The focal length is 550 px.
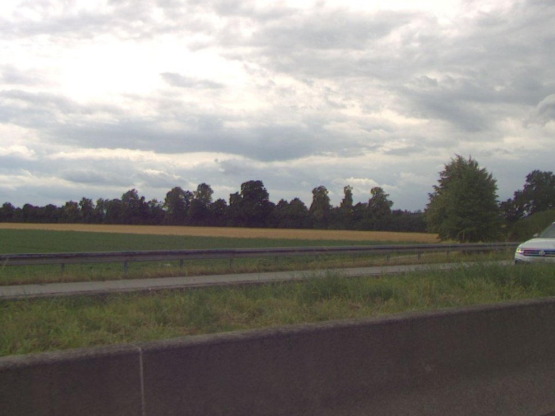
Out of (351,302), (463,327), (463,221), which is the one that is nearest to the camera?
(463,327)

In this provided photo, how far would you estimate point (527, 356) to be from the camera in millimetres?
4597

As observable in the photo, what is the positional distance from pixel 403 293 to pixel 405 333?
1.16 meters

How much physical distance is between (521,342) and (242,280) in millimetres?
2314

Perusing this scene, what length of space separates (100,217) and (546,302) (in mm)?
4703

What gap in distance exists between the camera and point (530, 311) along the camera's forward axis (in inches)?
187

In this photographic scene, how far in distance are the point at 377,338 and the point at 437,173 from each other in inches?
2251

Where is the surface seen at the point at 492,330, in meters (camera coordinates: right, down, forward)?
(1.56, 0.87, 4.40)

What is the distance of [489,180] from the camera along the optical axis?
55.9m

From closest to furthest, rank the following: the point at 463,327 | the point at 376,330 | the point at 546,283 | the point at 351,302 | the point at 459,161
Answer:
1. the point at 376,330
2. the point at 463,327
3. the point at 351,302
4. the point at 546,283
5. the point at 459,161

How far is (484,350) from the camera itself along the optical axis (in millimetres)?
4302

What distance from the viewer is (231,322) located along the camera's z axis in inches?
143

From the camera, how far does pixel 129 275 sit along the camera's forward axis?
6.47 m

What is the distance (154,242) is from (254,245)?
12578 millimetres

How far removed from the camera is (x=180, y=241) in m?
7.08

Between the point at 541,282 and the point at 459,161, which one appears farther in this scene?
the point at 459,161

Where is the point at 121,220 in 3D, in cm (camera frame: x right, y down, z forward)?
(-194, 15, 662)

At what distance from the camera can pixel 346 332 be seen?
3.44 m

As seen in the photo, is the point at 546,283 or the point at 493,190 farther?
the point at 493,190

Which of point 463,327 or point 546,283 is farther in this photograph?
point 546,283

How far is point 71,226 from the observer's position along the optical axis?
20.2 feet

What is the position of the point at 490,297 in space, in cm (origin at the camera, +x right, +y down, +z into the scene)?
(177, 72, 502)

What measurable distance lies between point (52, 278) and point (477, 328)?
4.25 m
